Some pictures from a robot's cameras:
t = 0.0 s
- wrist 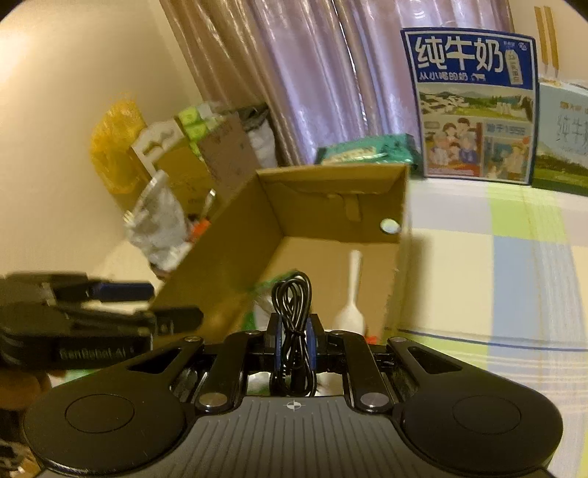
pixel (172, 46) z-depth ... 130.0 cm
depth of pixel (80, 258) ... 116.1 cm
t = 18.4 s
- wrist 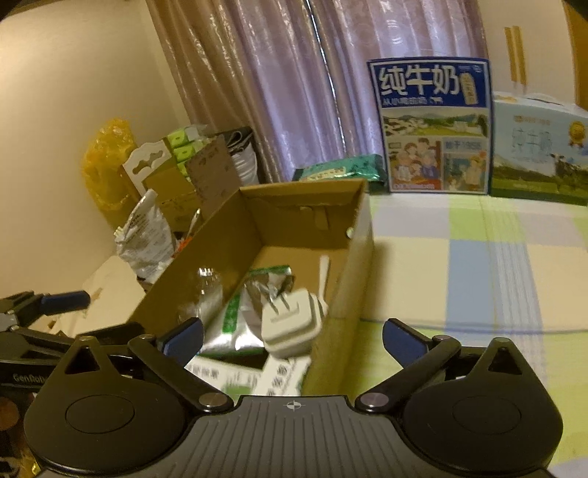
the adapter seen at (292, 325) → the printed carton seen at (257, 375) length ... 7.4 cm
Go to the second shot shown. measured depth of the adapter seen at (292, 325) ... 25.6 cm
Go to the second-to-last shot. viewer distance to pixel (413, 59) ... 31.6 cm
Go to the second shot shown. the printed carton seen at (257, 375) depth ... 27.3 cm
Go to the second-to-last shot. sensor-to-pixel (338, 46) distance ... 106.2 cm
